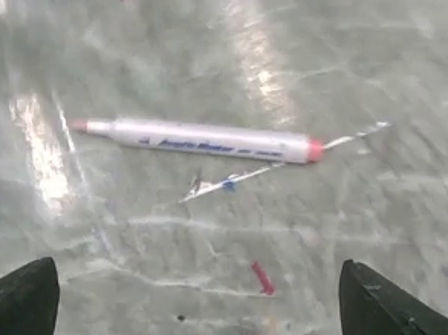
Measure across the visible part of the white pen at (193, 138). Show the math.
Physical size ≈ 11.6 cm
Endpoints: (70, 127), (321, 150)
Size in the image = sqrt((321 - 70)^2 + (150 - 127)^2) = 252 px
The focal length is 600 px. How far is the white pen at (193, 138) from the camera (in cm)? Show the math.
Distance from the camera = focal length * physical size / size in the image = 600 * 11.6 / 252 = 27.6 cm
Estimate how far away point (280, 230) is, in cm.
27.6
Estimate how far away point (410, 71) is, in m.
0.28
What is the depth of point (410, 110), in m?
0.28
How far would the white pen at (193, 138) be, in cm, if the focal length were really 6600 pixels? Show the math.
Distance from the camera = focal length * physical size / size in the image = 6600 * 11.6 / 252 = 303.8 cm
